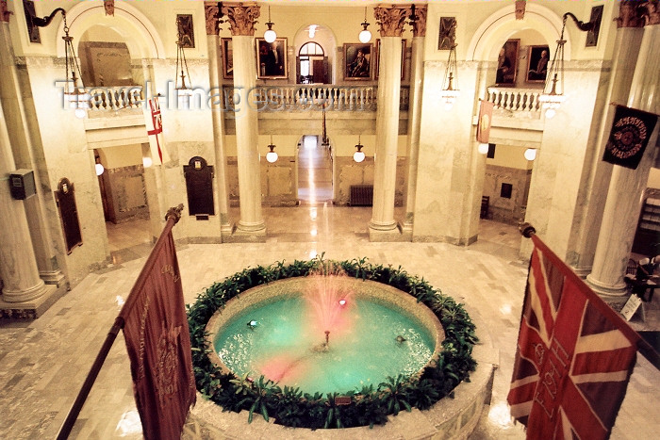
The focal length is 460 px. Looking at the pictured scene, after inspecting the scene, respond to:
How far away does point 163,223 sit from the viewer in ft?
44.8

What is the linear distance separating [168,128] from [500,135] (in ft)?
30.6

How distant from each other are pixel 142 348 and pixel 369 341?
218 inches

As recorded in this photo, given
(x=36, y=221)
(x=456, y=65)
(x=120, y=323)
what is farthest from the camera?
(x=456, y=65)

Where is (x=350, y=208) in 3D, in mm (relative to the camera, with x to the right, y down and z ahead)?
(782, -436, 17719)

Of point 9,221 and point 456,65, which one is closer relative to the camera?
point 9,221

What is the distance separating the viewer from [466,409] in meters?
6.48

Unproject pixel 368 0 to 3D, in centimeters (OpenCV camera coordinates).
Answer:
(105, -603, 1261)

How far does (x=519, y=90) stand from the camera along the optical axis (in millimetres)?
12320

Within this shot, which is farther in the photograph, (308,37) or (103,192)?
(308,37)

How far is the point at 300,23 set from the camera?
54.3ft

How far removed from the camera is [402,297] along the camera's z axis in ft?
31.0

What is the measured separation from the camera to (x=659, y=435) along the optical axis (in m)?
6.83

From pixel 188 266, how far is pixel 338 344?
5728mm

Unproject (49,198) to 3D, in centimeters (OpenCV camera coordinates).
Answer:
(-645, -50, 1057)

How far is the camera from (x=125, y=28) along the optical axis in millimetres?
12023

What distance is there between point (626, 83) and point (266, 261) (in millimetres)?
9698

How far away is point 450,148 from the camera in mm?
13406

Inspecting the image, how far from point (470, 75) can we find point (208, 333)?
382 inches

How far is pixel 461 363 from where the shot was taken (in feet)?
23.3

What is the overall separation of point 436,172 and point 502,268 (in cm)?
332

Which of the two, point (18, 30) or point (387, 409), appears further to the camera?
point (18, 30)

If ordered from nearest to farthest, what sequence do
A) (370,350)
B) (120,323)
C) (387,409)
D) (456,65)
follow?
(120,323) → (387,409) → (370,350) → (456,65)
